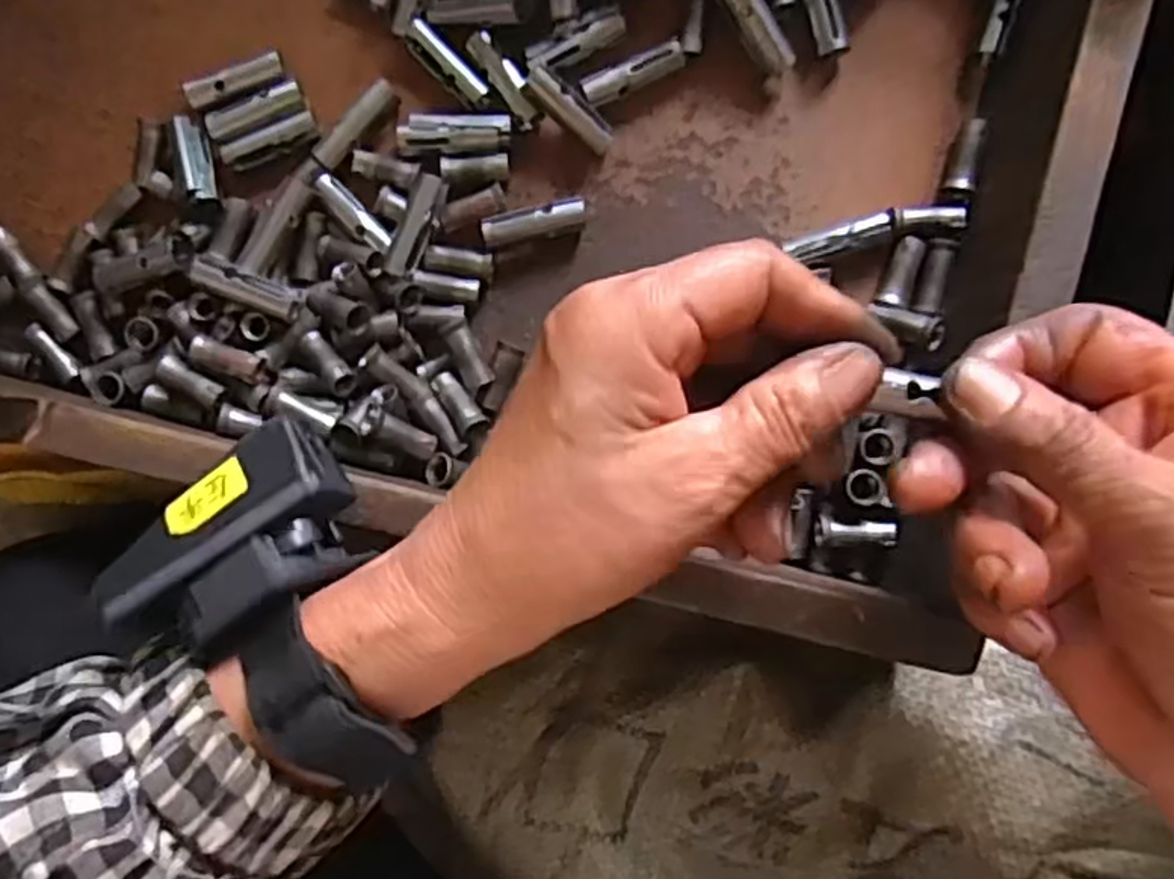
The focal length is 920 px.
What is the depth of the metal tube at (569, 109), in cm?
32.3
